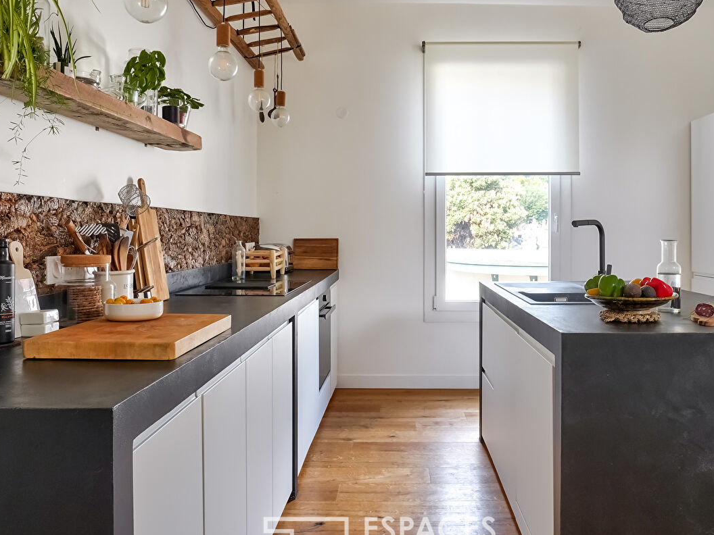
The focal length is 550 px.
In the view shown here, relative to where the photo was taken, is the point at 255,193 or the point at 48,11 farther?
the point at 255,193

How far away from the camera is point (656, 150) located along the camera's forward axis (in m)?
4.04

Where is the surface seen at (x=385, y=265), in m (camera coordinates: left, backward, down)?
(-0.23, -4.24, -0.02)

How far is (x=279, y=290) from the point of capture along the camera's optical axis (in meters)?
2.67

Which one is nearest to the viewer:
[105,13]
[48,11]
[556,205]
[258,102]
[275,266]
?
[48,11]

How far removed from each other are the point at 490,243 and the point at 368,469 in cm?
210

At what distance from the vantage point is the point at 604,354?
1.51 meters

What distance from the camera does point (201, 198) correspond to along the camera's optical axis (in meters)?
3.19

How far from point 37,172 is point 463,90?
10.0 ft

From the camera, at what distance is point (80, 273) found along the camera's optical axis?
5.77ft

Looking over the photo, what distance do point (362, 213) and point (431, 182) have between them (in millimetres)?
572

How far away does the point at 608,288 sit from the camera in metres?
1.68

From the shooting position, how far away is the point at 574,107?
3971 millimetres

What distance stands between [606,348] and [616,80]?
3271 mm

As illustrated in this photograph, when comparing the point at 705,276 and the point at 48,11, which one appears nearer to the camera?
the point at 48,11

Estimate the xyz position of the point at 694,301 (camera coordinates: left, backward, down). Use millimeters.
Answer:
(-1408, -2217, 142)

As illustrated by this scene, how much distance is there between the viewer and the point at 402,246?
422cm

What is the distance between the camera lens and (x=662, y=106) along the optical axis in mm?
4010

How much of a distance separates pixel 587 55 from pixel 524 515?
3.40 m

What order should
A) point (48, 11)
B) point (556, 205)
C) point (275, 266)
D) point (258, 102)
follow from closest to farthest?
1. point (48, 11)
2. point (258, 102)
3. point (275, 266)
4. point (556, 205)

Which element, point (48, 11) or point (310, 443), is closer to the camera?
point (48, 11)

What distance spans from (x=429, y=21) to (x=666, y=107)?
1922mm

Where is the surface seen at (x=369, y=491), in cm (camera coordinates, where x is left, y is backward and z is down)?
(-7, -259, 102)
